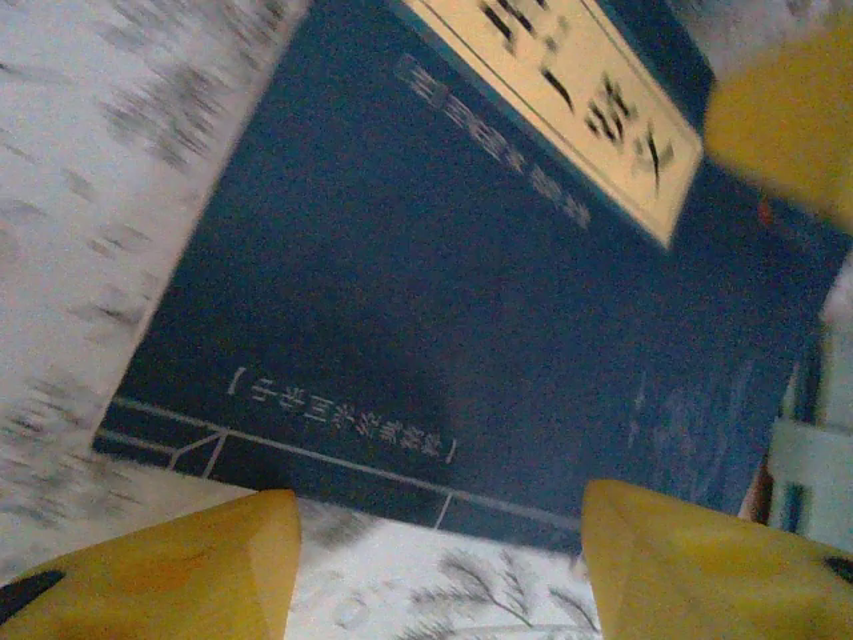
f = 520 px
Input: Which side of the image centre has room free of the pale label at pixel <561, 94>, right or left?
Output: left
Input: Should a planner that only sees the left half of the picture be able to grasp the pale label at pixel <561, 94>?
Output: no
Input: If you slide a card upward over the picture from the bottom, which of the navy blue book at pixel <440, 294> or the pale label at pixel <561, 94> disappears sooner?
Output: the navy blue book
